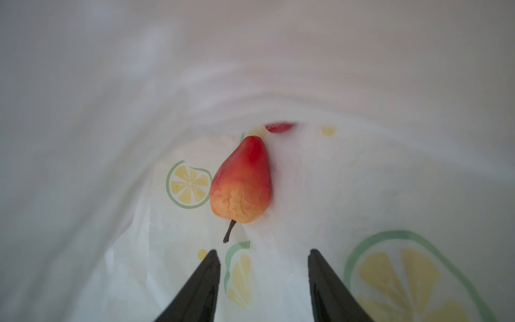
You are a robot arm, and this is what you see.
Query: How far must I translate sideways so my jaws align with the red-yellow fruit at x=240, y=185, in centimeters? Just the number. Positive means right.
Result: -1.5
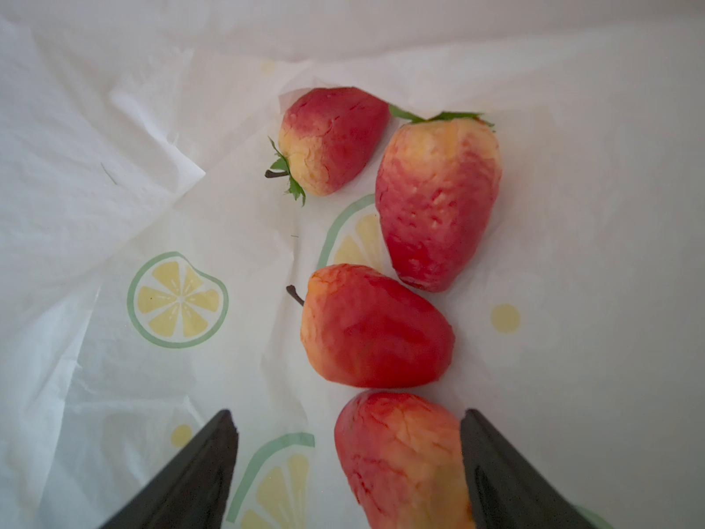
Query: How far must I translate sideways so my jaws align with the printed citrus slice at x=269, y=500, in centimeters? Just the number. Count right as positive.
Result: -4.3
